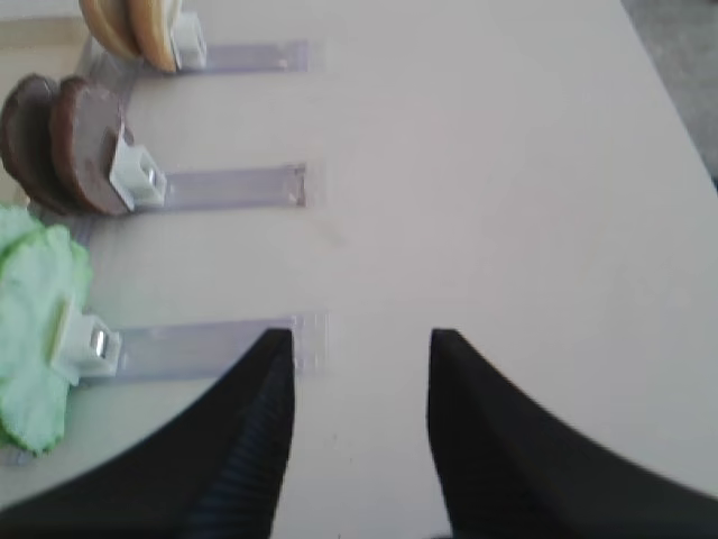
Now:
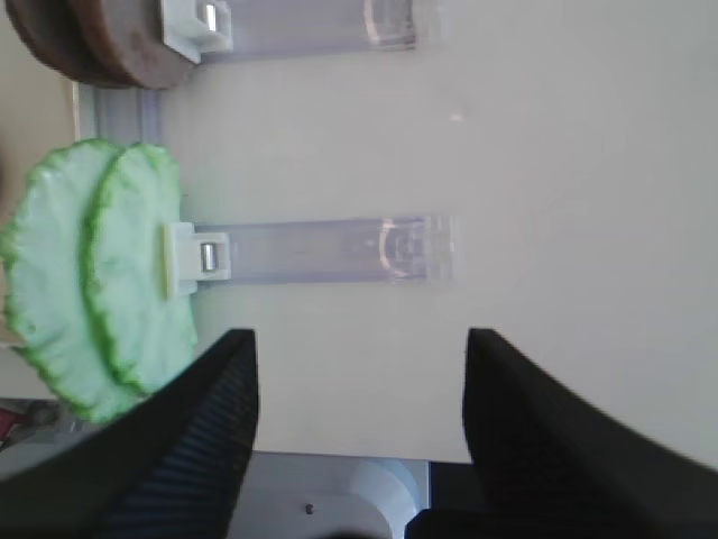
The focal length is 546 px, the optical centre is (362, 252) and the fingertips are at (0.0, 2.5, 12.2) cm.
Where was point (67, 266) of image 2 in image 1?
out of view
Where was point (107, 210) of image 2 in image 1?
[26, 245]
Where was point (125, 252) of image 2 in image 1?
[28, 288]
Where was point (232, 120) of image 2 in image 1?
[150, 252]
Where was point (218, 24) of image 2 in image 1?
[155, 181]
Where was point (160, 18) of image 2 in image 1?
[111, 164]
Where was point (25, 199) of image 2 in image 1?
out of view
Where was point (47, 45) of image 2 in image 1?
[19, 157]
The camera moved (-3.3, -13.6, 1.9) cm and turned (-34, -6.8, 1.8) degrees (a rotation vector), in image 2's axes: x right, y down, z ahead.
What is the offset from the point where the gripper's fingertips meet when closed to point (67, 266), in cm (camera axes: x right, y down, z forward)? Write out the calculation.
Same point in image 1: out of view, so can't triangulate
Depth by eye ≈ 20.2 cm
Right of the camera = (x - centre x) * depth / focal length = (67 - 362) * 20.2 / 546 = -10.9 cm
Down from the camera = (y - centre y) * depth / focal length = (266 - 252) * 20.2 / 546 = 0.5 cm
From the fingertips = (right, down, depth) - fingertips = (-10.9, 0.5, 20.2) - (0.0, 2.5, 12.2) = (-10.9, -2.0, 8.0) cm
Between the fingers? no
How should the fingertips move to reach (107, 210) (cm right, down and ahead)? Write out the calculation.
Same point in image 1: (26, 245)
Lens distortion: small
Corrected for the turn = (26, 245) rotated by (34, 6.8, -1.8) degrees = (49, -100)
Shift in y = -100 - 210 = -310 px
Pixels from centre = -100 - 252 = -352 px
Depth = (focal length * move down - pixels from centre * move ahead) / shift = (546 * (-13.6) - (-352) * 1.9) / (-310) = (-7425.6 - (-668.8)) / (-310) = -6756.8 / (-310) = 21.8 cm
Right of the camera = (x - centre x) * depth / focal length = (107 - 362) * 21.8 / 546 = -10.2 cm
Down from the camera = (y - centre y) * depth / focal length = (210 - 252) * 21.8 / 546 = -1.7 cm
From the fingertips = (right, down, depth) - fingertips = (-10.2, -1.7, 21.8) - (0.0, 2.5, 12.2) = (-10.2, -4.2, 9.6) cm
Between the fingers? no
